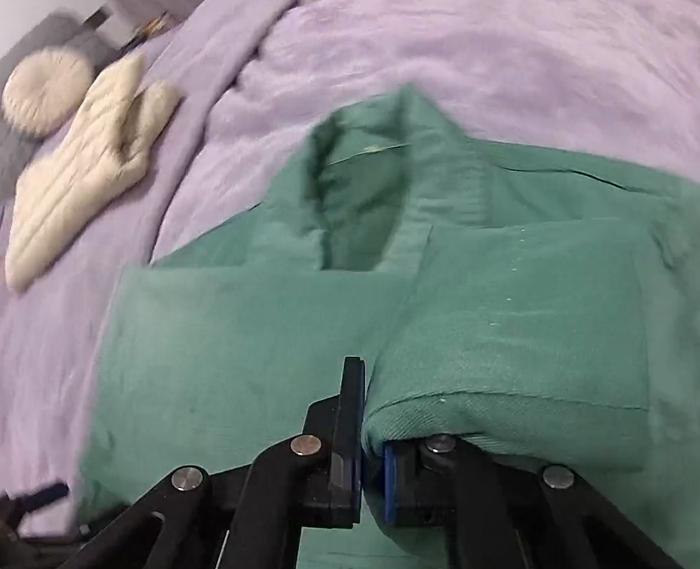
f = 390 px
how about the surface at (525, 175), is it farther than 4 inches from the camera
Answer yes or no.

Yes

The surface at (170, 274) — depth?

12.4 inches

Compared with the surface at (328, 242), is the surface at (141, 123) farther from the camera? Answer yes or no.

Yes

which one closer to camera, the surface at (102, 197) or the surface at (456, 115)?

The surface at (456, 115)

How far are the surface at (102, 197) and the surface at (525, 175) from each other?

16.8 inches

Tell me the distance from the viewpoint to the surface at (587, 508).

2.1 inches

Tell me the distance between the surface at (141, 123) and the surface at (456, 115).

15.5 inches

